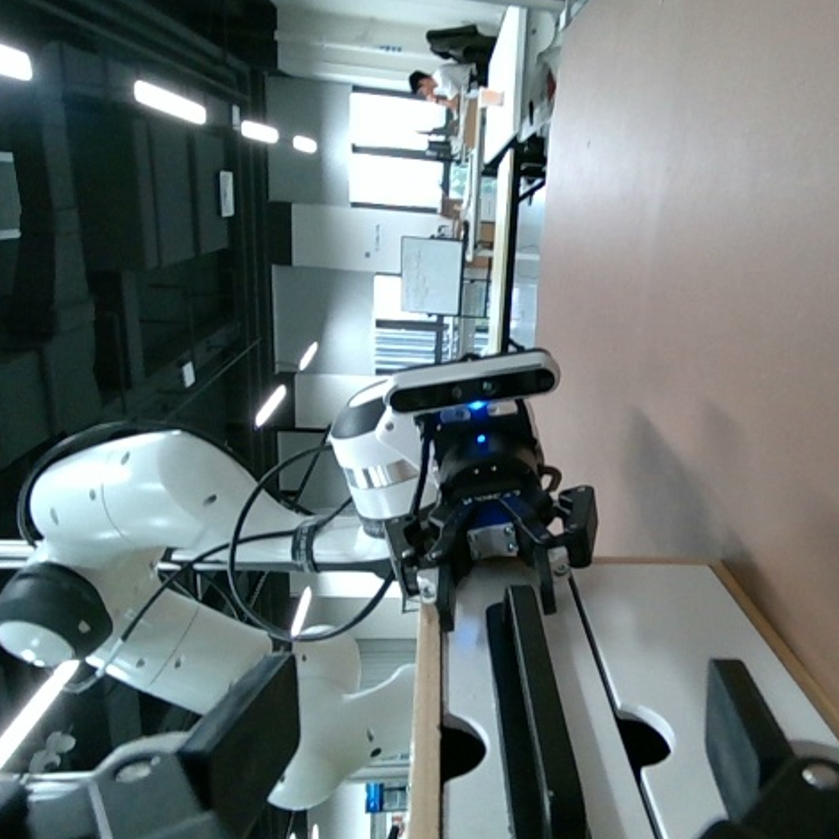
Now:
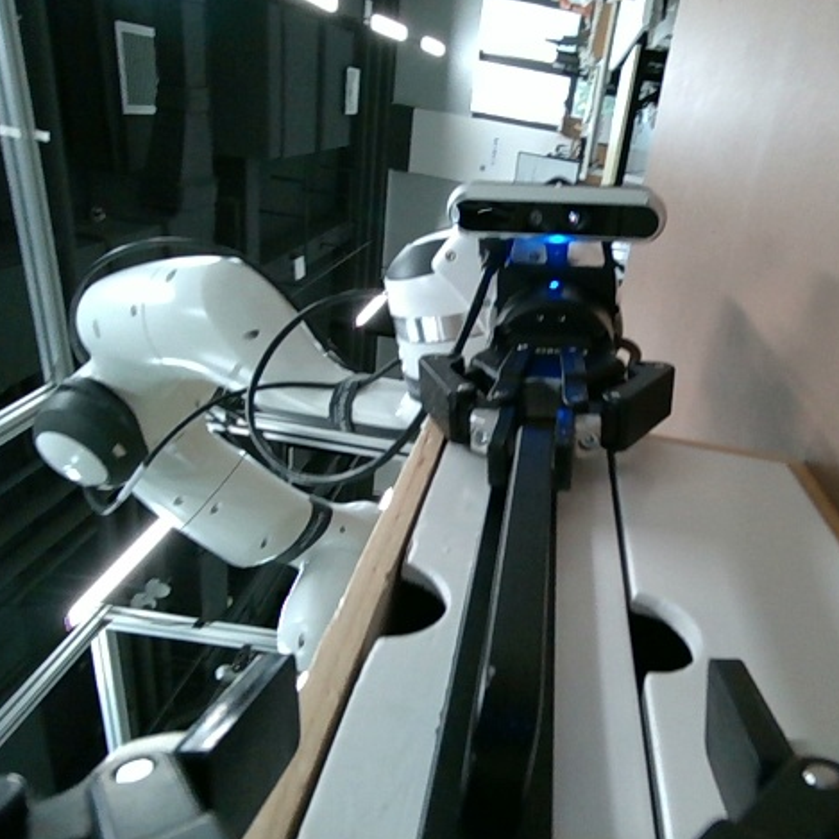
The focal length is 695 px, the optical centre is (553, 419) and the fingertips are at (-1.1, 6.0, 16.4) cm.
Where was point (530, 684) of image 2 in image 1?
[577, 795]
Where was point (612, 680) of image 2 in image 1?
[616, 779]
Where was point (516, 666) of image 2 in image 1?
[564, 784]
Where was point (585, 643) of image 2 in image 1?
[591, 752]
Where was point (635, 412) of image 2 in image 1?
[589, 535]
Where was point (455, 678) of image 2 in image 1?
[512, 800]
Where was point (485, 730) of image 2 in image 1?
[555, 833]
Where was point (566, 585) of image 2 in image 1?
[567, 706]
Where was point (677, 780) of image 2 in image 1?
out of view
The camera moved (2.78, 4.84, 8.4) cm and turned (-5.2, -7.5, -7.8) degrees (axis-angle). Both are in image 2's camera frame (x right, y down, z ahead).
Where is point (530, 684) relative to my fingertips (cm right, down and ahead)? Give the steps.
Match in image 1: (577, 795)
Lens distortion: small
With the camera's turn undone = (577, 795) rotated by (5.2, 7.5, 7.8) degrees = (620, 726)
Parallax in x = 620 - 530 = 90 px
Pixels from centre = 620 - 553 = 67 px
Depth = (focal length × move right - pixels from centre × move ahead) / parallax = (695 × 2.78 - 67 × 8.4) / 90 = (1932.1 - 562.8) / 90 = 1369.3 / 90 = 15.2 cm
Right of the camera = (x - centre x) × depth / focal length = (530 - 553) × 15.2 / 695 = -0.5 cm
Down from the camera = (y - centre y) × depth / focal length = (684 - 419) × 15.2 / 695 = 5.8 cm
Offset = (right, down, depth) - fingertips = (-0.5, 5.8, 15.2) - (-1.1, 6.0, 16.4) = (0.6, -0.2, -1.2) cm
Would the fingertips close on that exact spot? yes
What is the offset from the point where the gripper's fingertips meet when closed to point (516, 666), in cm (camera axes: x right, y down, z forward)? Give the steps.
Match in image 1: (564, 784)
Lens distortion: small
With the camera's turn undone = (564, 784) rotated by (5.2, 7.5, 7.8) degrees = (609, 713)
Parallax in x = 609 - 516 = 93 px
Pixels from centre = 609 - 553 = 56 px
Depth = (focal length × move right - pixels from centre × move ahead) / parallax = (695 × 2.78 - 56 × 8.4) / 93 = (1932.1 - 470.4) / 93 = 1461.7 / 93 = 15.7 cm
Right of the camera = (x - centre x) × depth / focal length = (516 - 553) × 15.7 / 695 = -0.8 cm
Down from the camera = (y - centre y) × depth / focal length = (666 - 419) × 15.7 / 695 = 5.6 cm
Offset = (right, down, depth) - fingertips = (-0.8, 5.6, 15.7) - (-1.1, 6.0, 16.4) = (0.3, -0.4, -0.7) cm
Would the fingertips close on that exact spot? yes
